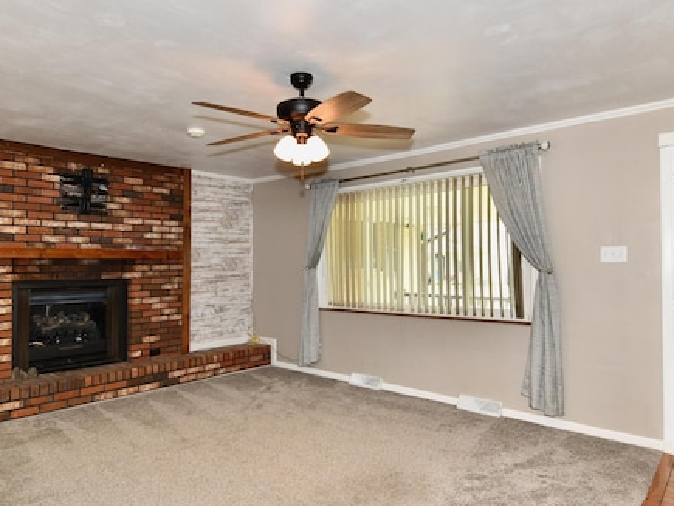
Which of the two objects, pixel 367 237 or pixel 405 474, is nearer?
pixel 405 474

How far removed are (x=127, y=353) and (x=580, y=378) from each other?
4.39m

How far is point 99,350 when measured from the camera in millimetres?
5046

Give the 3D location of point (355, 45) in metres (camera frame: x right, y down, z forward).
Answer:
(0.09, -1.04, 2.46)

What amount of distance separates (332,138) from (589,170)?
2.08 m

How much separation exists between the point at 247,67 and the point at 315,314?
3291 mm

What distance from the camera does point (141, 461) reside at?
10.5 ft

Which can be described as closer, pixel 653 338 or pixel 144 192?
pixel 653 338

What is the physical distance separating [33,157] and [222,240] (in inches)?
87.1

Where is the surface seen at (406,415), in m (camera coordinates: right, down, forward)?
(0.60, 1.41, 4.15)

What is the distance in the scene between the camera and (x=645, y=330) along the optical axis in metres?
3.50

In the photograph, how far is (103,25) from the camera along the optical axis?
7.41ft

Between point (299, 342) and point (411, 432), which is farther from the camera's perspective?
point (299, 342)

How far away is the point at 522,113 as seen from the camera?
3.65 meters

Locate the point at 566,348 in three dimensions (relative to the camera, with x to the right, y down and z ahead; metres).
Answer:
(1.82, 0.76, 3.83)

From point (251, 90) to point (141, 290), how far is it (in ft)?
10.1

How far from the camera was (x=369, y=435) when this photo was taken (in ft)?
12.1

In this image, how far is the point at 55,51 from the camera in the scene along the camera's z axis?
2539mm

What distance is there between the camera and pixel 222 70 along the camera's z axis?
2.78m

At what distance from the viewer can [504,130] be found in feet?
13.5

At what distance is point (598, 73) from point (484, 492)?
8.36 feet

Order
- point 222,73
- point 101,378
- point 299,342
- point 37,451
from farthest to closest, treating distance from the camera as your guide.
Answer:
1. point 299,342
2. point 101,378
3. point 37,451
4. point 222,73

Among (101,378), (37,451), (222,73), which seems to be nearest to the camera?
(222,73)
